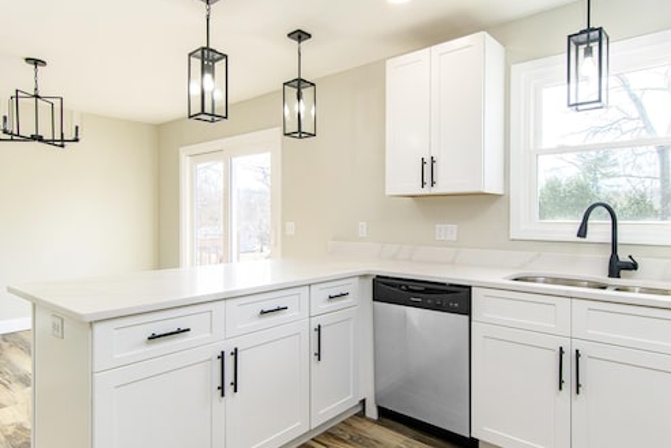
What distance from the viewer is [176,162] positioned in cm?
541

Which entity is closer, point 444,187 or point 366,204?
point 444,187

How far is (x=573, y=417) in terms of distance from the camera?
1.82 meters

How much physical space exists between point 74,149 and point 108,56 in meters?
2.21

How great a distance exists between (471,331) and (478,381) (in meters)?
0.25

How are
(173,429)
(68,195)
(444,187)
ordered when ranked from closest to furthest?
1. (173,429)
2. (444,187)
3. (68,195)

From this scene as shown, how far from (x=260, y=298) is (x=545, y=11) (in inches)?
90.0

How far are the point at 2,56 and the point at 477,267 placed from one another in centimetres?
372

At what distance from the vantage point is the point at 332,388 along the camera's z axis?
242 centimetres

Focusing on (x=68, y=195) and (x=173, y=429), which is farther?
(x=68, y=195)

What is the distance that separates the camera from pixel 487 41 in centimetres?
240

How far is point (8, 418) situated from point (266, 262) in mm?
1752

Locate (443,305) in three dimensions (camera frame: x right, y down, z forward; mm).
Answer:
(561, 422, 2207)

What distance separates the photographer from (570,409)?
1820mm

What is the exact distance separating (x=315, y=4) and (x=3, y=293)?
14.1 ft

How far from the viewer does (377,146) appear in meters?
3.29

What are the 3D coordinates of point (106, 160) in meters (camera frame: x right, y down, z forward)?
(-2.73, -0.77, 5.30)

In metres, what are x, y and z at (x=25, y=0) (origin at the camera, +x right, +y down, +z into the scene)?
(-1.70, -1.23, 2.44)

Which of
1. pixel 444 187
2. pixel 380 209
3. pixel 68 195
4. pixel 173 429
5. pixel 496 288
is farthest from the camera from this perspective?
pixel 68 195

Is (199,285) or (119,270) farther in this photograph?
(119,270)

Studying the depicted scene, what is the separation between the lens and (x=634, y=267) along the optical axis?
2.07 metres

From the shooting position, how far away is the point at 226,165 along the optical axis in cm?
468

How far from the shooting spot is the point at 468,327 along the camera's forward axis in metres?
2.12
